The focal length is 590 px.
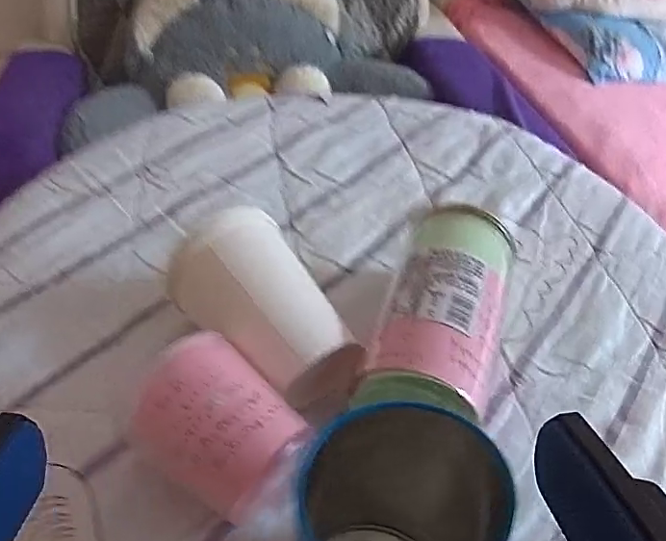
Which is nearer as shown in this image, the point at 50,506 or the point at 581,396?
the point at 50,506

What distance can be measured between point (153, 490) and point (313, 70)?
832 mm

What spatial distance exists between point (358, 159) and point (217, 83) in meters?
0.542

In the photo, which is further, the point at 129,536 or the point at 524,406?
the point at 524,406

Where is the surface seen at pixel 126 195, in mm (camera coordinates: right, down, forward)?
(-155, -56, 425)

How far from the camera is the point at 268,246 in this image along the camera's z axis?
306mm

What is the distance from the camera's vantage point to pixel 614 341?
0.347m

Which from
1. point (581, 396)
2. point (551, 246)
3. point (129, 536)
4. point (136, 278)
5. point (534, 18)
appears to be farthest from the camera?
point (534, 18)

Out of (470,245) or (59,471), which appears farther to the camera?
(470,245)

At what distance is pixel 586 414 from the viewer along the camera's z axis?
30.6 centimetres

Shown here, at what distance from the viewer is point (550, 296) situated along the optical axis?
0.376m

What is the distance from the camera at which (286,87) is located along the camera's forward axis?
0.942 meters

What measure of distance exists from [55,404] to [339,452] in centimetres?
18.1

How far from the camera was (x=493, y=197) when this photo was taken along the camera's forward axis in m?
0.450

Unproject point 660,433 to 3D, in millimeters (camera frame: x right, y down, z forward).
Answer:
(190, 94, 295)

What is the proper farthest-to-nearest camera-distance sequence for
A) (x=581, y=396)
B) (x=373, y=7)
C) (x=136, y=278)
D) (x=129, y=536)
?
(x=373, y=7)
(x=136, y=278)
(x=581, y=396)
(x=129, y=536)

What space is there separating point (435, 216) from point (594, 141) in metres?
0.639

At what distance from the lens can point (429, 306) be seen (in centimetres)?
27.8

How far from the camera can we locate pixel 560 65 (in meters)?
1.031

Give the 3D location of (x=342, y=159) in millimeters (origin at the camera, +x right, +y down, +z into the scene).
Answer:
(8, -90, 476)

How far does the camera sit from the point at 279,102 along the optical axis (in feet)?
1.777

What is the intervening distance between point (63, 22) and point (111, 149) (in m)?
0.691

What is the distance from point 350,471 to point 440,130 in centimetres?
38.2
